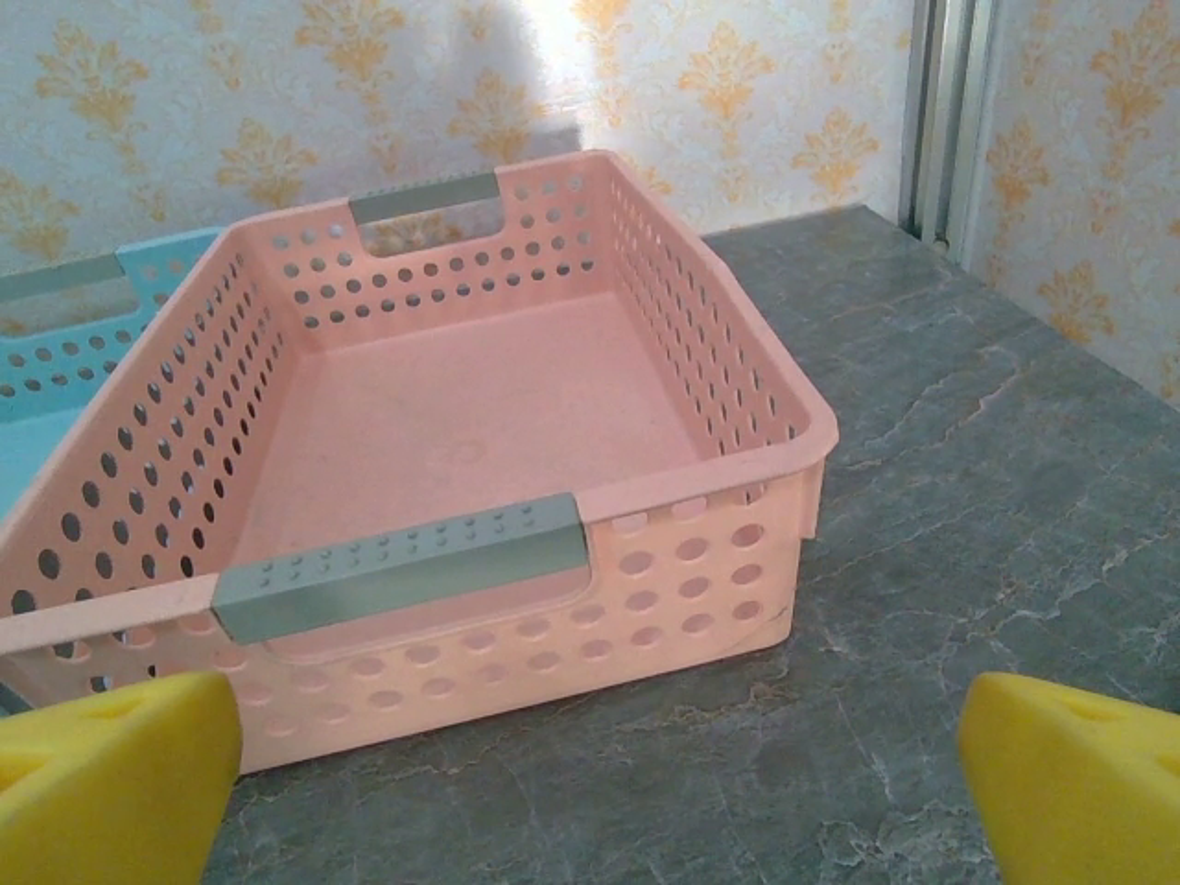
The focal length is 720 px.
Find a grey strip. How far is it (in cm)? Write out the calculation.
Pixel: (345, 581)
Edges: (214, 611), (581, 529)
Span in pixels = √((581 - 214)² + (611 - 529)²) = 376 px
Real span ≈ 7.9 cm
Depth = focal length · real span / span in pixels = 720 · 7.9 / 376 = 15.1 cm
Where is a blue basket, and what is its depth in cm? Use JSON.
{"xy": [50, 369], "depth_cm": 40.3}
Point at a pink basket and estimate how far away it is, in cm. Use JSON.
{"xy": [308, 498], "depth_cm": 30.9}
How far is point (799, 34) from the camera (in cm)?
43.7
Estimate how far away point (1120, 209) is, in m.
0.362
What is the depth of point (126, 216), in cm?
43.2
